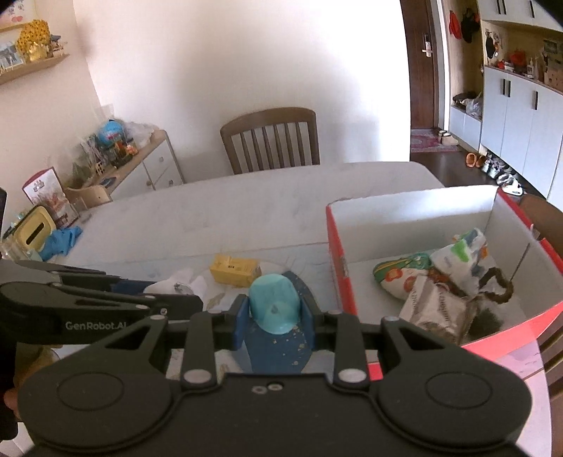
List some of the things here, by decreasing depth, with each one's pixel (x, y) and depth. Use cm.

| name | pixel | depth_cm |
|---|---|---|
| white shoe | [495, 169] | 165.0 |
| wooden chair | [252, 122] | 113.7 |
| wooden chair | [93, 196] | 77.5 |
| blue cloth | [60, 241] | 58.8 |
| small yellow box | [241, 272] | 37.3 |
| green snack bag | [398, 277] | 30.1 |
| silver plastic packet | [428, 306] | 24.1 |

